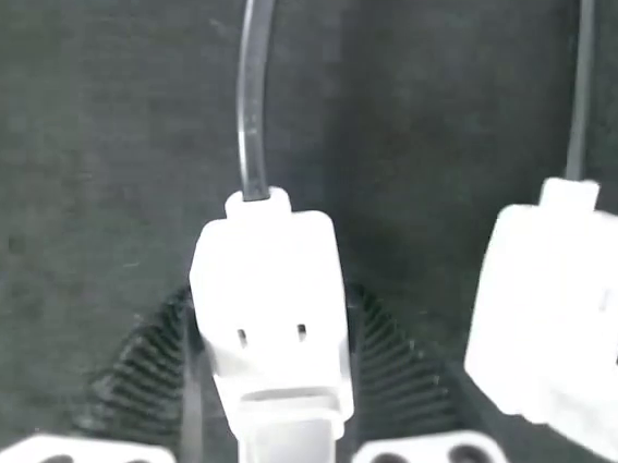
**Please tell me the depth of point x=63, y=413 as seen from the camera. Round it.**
Looks like 0.16 metres.

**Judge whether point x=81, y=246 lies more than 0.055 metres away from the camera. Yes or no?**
Yes

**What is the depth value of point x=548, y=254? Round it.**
Looks like 0.11 metres.

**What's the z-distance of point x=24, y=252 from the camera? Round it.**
Approximately 0.13 metres.

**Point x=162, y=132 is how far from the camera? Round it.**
It's roughly 0.12 metres from the lens.

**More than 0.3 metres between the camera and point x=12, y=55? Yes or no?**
No

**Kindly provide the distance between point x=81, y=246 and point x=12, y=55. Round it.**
Roughly 0.05 metres.

